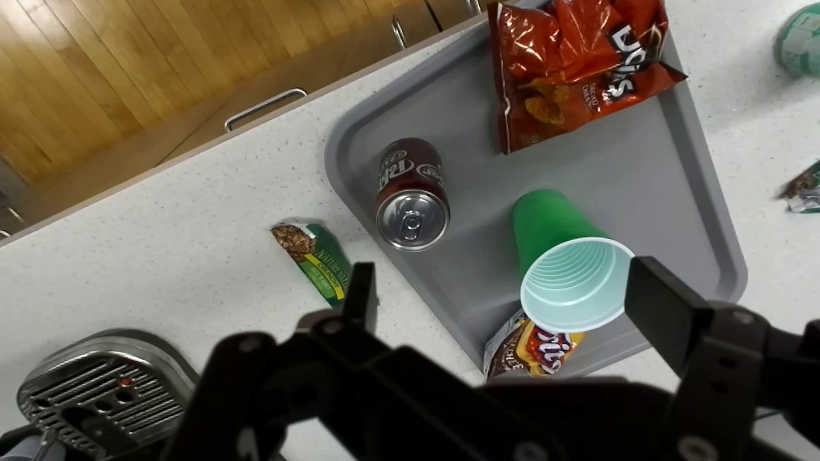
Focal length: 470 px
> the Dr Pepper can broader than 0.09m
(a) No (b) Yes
a
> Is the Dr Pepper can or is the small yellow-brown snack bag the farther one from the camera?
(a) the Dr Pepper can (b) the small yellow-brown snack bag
b
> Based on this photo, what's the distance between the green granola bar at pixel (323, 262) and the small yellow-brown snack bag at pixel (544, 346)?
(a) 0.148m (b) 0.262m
b
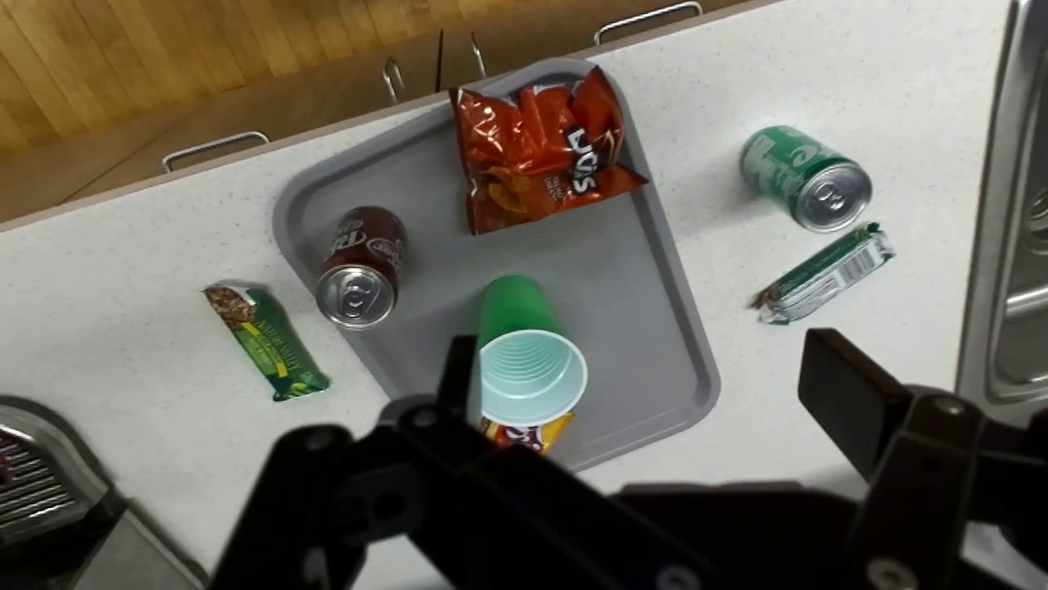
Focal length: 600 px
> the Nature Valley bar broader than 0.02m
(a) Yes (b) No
a
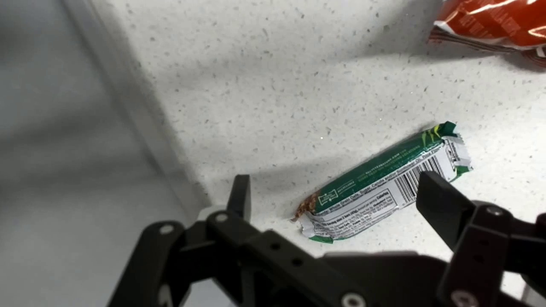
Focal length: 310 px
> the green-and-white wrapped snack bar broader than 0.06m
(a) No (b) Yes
a
